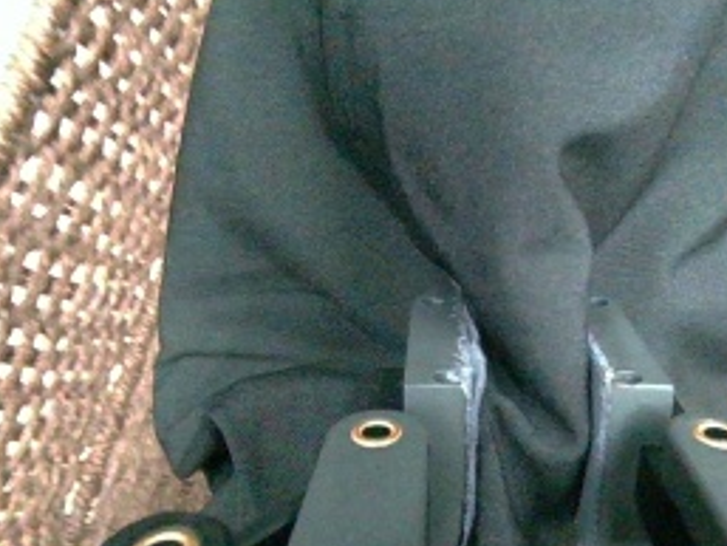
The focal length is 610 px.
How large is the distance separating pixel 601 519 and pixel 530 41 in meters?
0.06

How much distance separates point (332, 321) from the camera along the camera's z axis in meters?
0.13

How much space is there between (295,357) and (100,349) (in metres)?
0.15

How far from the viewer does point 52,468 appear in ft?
0.82

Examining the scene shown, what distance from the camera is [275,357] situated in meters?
0.14

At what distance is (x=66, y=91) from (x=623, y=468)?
194mm

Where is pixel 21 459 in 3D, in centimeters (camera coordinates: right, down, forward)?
(-11.8, 6.5, 22.9)

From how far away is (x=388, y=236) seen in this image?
0.12m

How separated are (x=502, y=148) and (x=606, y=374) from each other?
1.25 inches

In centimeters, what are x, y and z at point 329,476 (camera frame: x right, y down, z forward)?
(-0.3, 2.1, 6.5)

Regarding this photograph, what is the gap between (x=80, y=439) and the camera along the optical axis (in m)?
0.26

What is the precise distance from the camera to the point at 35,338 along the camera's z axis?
221 mm

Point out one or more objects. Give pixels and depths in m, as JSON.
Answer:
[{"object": "cloth", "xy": [527, 239], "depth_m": 0.078}]

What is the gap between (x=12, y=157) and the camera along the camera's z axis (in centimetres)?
19.0

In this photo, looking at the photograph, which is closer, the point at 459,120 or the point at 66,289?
the point at 459,120

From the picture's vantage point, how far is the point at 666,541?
0.205ft

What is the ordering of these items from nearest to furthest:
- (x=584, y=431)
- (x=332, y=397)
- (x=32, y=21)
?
(x=584, y=431), (x=332, y=397), (x=32, y=21)

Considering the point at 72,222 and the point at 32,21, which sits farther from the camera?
the point at 72,222
